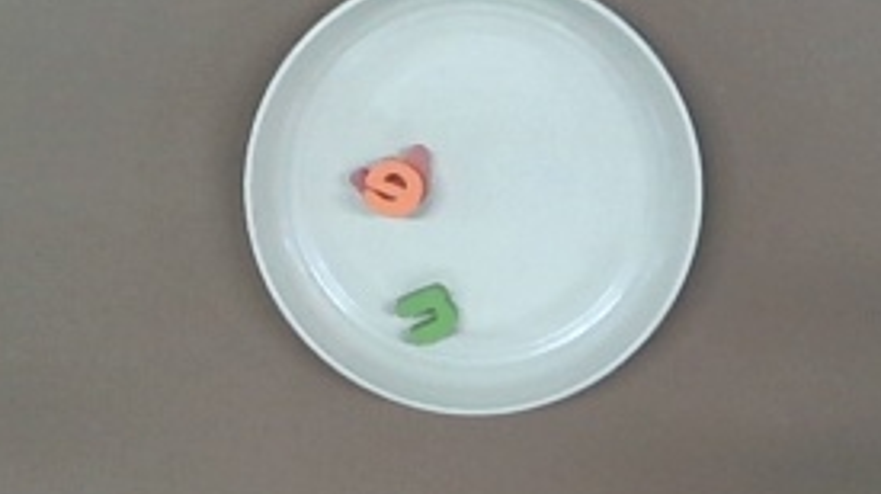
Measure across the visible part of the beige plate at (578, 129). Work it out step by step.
Real size ≈ 19.9 cm
Edges: (245, 190), (703, 190)
Apparent size = 703 - 245 = 458 px
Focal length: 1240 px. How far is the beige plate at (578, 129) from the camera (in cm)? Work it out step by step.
Depth = focal length × real size / apparent size = 1240 × 19.9 / 458 = 53.9 cm
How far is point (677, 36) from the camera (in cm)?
54.3
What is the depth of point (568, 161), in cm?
55.3
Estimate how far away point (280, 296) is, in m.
0.55
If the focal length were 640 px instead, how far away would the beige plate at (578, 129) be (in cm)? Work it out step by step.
Depth = focal length × real size / apparent size = 640 × 19.9 / 458 = 27.8 cm
